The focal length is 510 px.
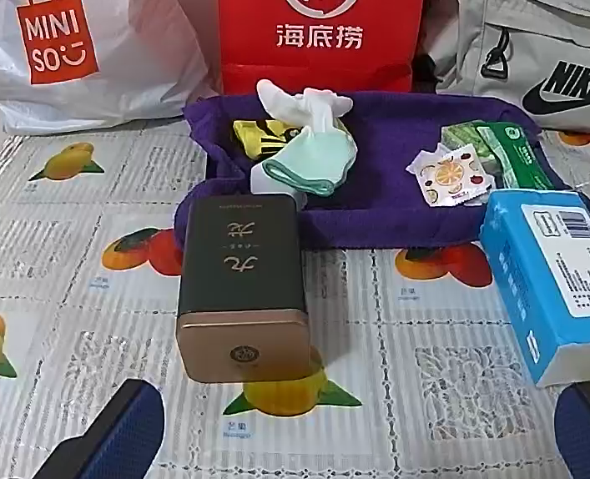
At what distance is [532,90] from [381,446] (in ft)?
1.522

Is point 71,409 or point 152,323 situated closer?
point 71,409

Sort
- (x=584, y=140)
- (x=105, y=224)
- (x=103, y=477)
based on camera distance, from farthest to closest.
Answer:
(x=584, y=140)
(x=105, y=224)
(x=103, y=477)

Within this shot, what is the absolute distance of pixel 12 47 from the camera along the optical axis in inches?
18.56

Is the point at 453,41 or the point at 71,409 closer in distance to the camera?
the point at 71,409

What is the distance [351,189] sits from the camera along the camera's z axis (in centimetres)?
48.2

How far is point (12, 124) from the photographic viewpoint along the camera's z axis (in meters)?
0.550

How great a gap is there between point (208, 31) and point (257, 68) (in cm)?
13.4

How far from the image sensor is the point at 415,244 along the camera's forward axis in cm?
42.2

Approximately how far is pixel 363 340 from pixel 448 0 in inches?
17.04

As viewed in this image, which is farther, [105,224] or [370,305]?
[105,224]

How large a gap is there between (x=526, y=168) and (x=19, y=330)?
0.471 m

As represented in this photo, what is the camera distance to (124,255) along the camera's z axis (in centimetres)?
41.8

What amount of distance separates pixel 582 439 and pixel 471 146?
42.9 cm

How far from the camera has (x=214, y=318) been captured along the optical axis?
296 millimetres

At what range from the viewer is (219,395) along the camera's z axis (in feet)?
1.071

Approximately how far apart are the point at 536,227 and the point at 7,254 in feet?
1.479

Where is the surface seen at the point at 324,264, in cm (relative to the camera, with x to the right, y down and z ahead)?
(2.4, 2.1, 41.5)

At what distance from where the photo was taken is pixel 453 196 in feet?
1.511

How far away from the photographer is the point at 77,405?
0.312m

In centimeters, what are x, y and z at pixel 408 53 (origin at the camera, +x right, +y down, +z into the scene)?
(12.7, -21.6, 55.6)

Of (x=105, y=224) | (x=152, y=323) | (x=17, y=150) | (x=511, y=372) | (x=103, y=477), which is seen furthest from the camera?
(x=17, y=150)

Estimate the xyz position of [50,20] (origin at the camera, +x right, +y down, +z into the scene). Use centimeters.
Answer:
(-24.9, -21.5, 43.7)
